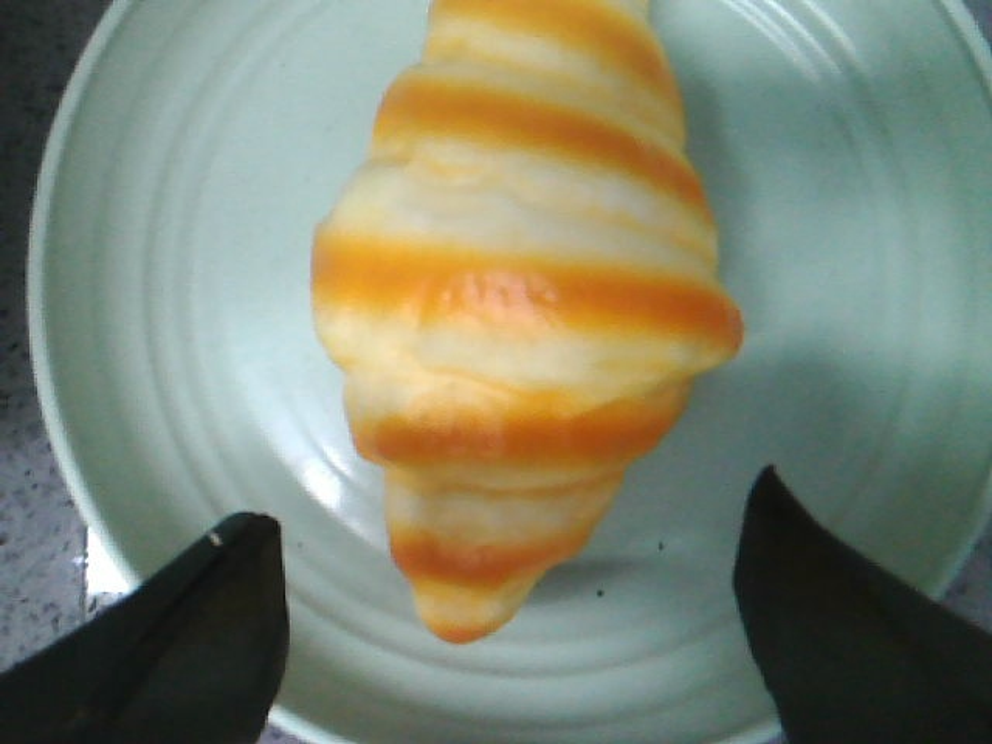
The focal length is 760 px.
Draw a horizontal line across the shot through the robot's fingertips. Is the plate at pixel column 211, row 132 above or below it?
In the shot, the plate at pixel column 211, row 132 is above the robot's fingertips.
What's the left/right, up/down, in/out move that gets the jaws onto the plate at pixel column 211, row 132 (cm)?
6.7 cm to the left, 5.7 cm up and 8.1 cm forward from the fingertips.
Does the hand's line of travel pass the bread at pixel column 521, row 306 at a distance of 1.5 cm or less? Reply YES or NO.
NO
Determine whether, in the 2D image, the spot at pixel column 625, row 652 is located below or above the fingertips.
The spot at pixel column 625, row 652 appears below the fingertips in the 2D image.
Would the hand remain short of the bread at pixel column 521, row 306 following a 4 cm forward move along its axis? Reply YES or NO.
NO
